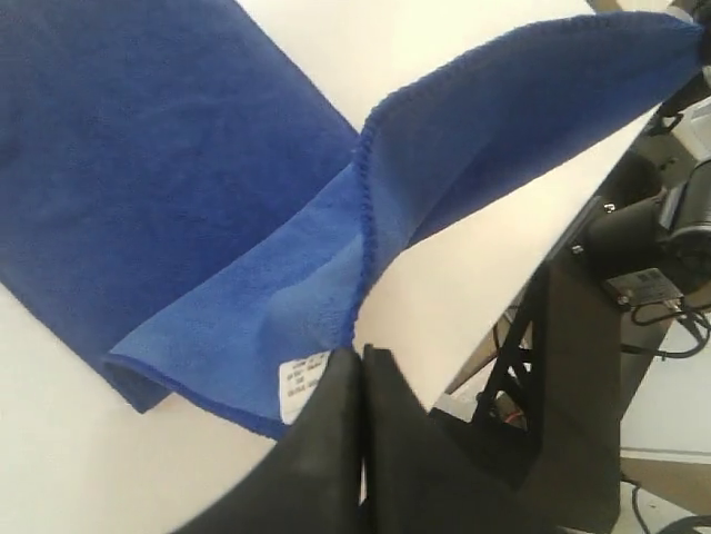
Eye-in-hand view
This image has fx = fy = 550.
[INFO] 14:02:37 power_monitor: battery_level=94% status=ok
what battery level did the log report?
The log reported a battery level of 94%.
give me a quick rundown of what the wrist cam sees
A blue cloth with a white printed tag is spread over a pale surface, with part of it folded over and one corner raised toward the upper right. The dark gripper comes in from the bottom and meets the cloth near the tag. Off the edge on the right there's dark robot hardware with some cables.
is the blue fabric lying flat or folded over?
partly folded over
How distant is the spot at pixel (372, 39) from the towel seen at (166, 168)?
25.8 centimeters
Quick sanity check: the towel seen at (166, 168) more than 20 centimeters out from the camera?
yes
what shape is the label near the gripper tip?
It's roughly rectangular.
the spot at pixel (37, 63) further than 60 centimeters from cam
no
